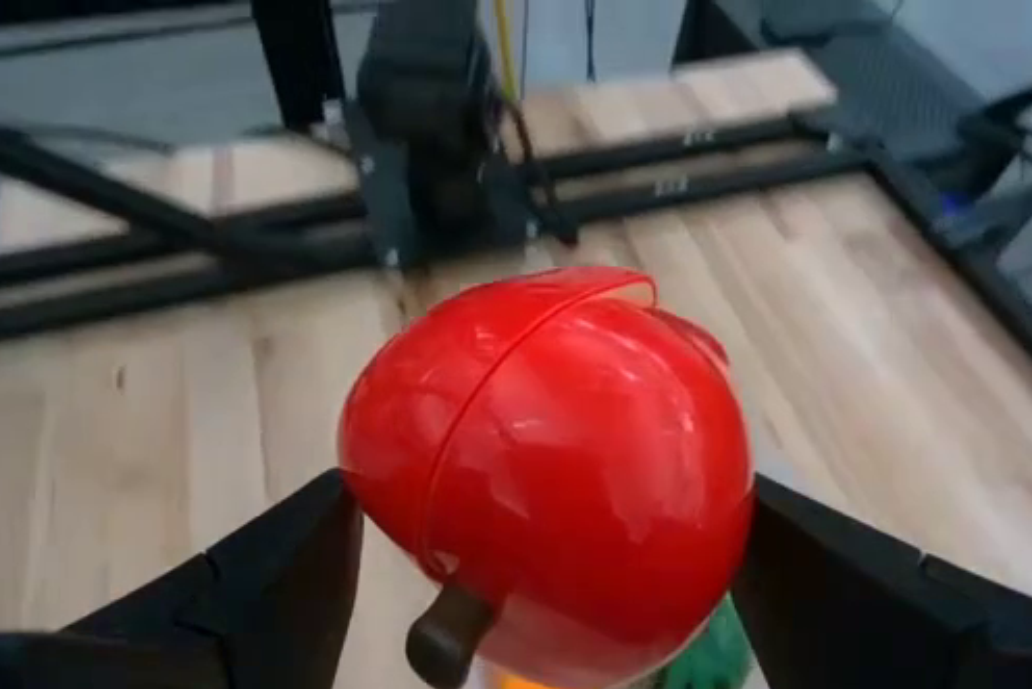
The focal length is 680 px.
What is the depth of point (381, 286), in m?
0.51
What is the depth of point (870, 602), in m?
0.07
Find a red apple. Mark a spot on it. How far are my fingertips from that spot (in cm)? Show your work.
Where the fingertips would meet: pixel (557, 496), depth ≈ 10.9 cm
Red apple: pixel (544, 500), depth ≈ 7.6 cm
Ahead = object depth − fingertip depth = 7.6 − 10.9 = -3.3 cm
Right of the fingertips ≈ -0.5 cm
Down from the fingertips ≈ -0.5 cm
Total distance = √(ahead² + right² + down²) = √((-3.3)² + (-0.5)² + (-0.5)²) = 3.4 cm
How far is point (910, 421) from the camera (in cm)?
44.6
